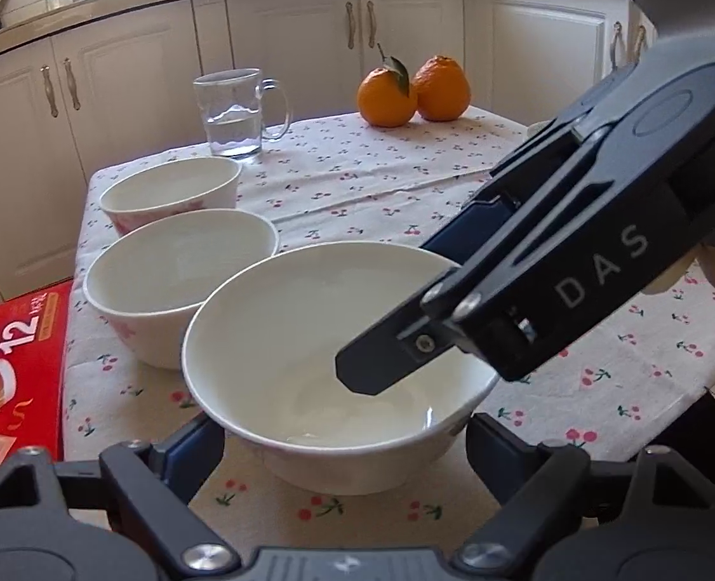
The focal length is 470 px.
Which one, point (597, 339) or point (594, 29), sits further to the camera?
point (594, 29)

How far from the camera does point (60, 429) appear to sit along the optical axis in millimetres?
237

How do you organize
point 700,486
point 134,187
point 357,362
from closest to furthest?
point 700,486, point 357,362, point 134,187

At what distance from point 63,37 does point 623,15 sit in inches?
52.21

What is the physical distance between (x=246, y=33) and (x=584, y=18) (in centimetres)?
86.8

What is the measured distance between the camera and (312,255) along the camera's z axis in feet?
0.635

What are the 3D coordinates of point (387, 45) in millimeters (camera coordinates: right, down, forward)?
(91, -734, 1283)

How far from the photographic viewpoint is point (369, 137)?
0.562 meters

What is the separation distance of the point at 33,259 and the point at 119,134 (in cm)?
43.3

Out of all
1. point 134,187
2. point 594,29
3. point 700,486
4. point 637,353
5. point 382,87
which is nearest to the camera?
point 700,486

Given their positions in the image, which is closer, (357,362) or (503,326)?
(503,326)

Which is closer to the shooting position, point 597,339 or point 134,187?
point 597,339

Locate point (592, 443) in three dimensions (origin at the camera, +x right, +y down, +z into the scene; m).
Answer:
(0.105, 0.067, 0.185)

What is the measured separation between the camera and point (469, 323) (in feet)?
0.281

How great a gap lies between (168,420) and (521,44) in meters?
1.353

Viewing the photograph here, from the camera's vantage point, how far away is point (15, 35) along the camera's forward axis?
78.2cm

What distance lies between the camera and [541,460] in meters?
0.098

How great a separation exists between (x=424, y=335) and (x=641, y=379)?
0.168m

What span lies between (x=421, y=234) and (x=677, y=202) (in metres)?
0.286

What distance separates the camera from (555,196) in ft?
0.319

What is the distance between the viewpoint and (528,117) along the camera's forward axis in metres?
1.267

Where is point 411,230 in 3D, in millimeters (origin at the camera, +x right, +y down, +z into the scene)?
(41, -46, 359)

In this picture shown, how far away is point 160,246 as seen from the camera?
10.64 inches
